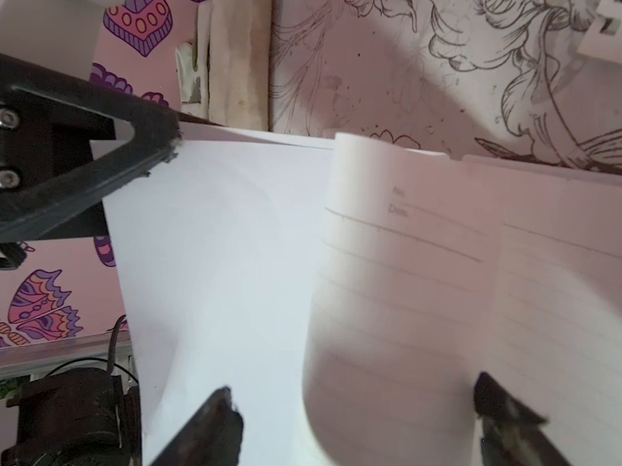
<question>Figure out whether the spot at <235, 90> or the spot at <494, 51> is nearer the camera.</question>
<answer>The spot at <494, 51></answer>
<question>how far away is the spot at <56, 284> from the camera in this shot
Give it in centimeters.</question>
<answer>66.0cm</answer>
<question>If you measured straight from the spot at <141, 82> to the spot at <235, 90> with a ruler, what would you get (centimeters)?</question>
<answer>26.9cm</answer>
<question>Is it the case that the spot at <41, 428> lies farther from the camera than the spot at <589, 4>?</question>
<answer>Yep</answer>
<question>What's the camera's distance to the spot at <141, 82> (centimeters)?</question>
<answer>52.7cm</answer>
